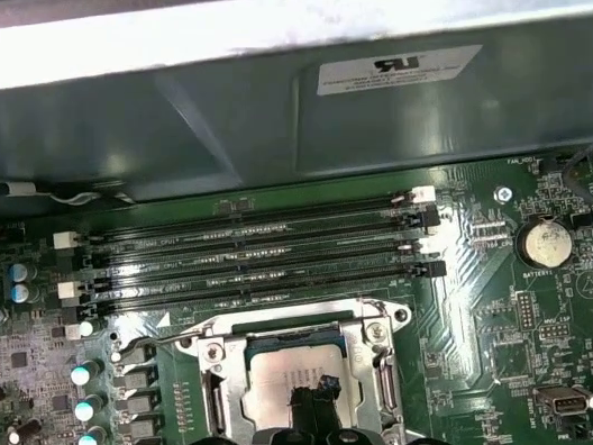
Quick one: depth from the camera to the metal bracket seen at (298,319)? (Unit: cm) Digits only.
19.3
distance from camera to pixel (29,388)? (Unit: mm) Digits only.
192
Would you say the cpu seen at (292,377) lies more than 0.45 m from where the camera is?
No
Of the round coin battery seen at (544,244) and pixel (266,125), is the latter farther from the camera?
No
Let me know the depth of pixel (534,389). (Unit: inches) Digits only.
7.6
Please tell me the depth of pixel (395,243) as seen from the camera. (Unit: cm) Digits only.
19.4
